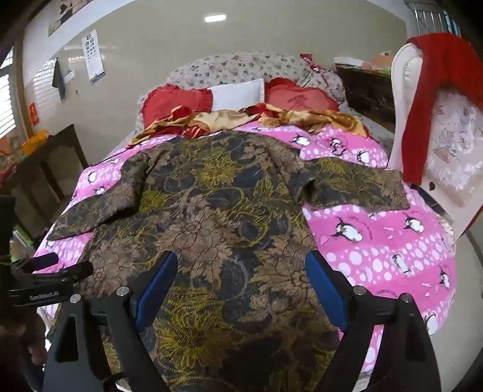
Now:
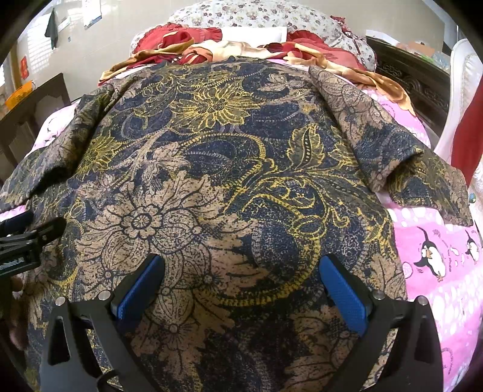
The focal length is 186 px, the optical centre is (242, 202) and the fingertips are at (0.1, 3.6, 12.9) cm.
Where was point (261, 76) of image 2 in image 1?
[240, 149]
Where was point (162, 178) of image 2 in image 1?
[198, 210]
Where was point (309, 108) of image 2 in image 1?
[267, 165]
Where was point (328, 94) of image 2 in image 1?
[274, 157]
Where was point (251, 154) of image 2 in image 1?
[237, 197]
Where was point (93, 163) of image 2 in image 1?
[151, 206]
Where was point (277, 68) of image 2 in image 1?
[249, 140]
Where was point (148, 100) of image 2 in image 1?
[177, 168]
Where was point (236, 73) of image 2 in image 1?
[226, 148]
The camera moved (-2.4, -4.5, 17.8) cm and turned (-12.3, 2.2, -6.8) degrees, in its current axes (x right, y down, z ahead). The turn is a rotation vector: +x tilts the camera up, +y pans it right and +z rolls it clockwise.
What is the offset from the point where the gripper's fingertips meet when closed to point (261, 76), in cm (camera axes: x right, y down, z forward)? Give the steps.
In image 1: (240, 149)
Lens distortion: too large to triangulate
Estimated depth ≈ 19.3 cm
Right of the camera ≈ 2.4 cm
Down from the camera ≈ -15.9 cm
From the fingertips = (right, down, depth) − fingertips = (2.4, -15.9, 19.3) − (0.1, 3.6, 12.9) = (2.3, -19.5, 6.4) cm
Between the fingers? no
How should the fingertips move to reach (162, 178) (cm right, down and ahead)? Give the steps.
In image 1: (198, 210)
Lens distortion: too large to triangulate
Estimated depth ≈ 14.0 cm
Right of the camera ≈ -6.4 cm
Down from the camera ≈ -1.9 cm
From the fingertips = (right, down, depth) − fingertips = (-6.4, -1.9, 14.0) − (0.1, 3.6, 12.9) = (-6.5, -5.5, 1.1) cm
Between the fingers? no
